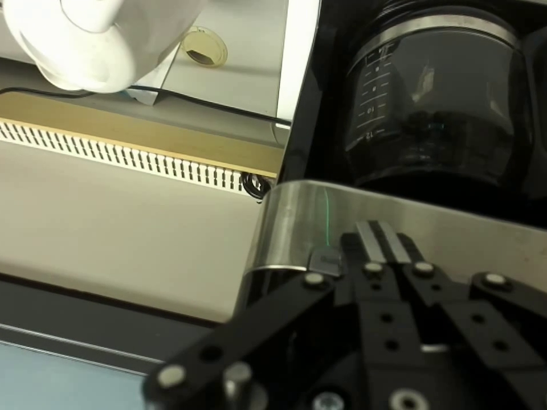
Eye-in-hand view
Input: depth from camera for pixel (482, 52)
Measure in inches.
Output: 10.8 inches
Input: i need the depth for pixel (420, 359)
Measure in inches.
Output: 3.3 inches
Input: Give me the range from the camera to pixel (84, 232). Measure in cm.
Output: 62.9 centimeters
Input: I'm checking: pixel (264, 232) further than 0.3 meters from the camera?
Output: No
